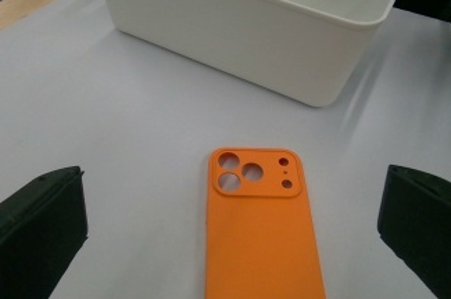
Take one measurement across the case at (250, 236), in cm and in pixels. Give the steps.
Physical size ≈ 7.5 cm
Opposite edges: (207, 236), (314, 236)
Apparent size = 314 - 207 = 107 px
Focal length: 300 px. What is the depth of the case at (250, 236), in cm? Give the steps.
Depth = focal length · physical size / apparent size = 300 · 7.5 / 107 = 21.0 cm
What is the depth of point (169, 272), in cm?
20.5
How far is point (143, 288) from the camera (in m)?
0.199
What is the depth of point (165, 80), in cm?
31.0
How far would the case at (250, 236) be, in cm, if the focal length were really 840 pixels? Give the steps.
Depth = focal length · physical size / apparent size = 840 · 7.5 / 107 = 58.9 cm
